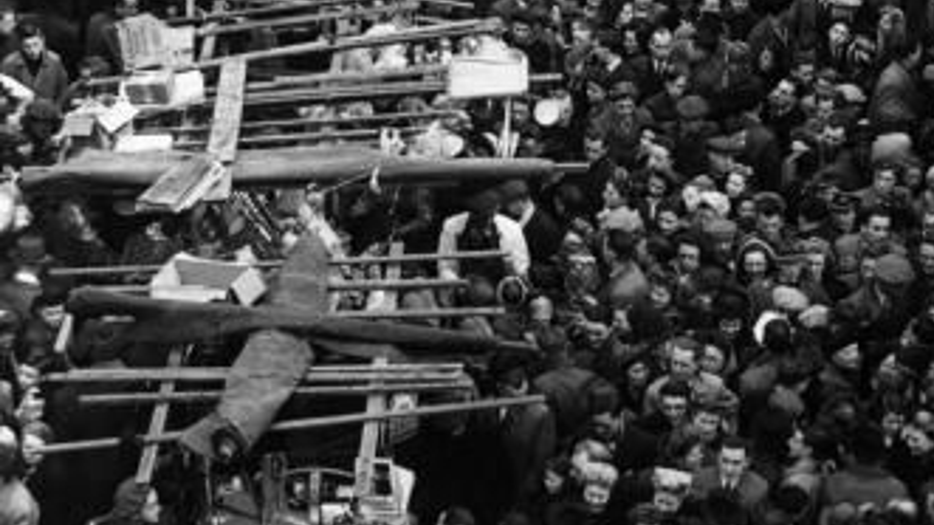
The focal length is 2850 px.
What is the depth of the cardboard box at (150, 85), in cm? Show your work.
Edge pixels: (121, 87), (172, 87)
Physical size ≈ 25.2 cm
Size in pixels = 172 - 121 = 51 px
Depth = focal length * physical size / size in pixels = 2850 * 25.2 / 51 = 1408.2 cm
